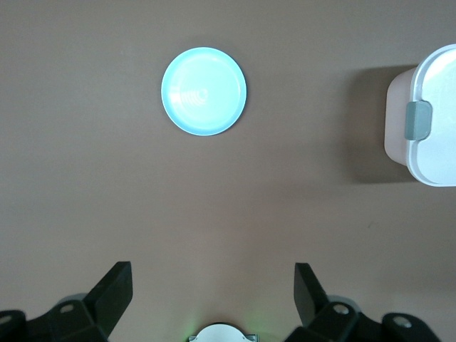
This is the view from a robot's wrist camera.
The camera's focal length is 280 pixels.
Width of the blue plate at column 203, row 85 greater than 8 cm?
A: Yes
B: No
A
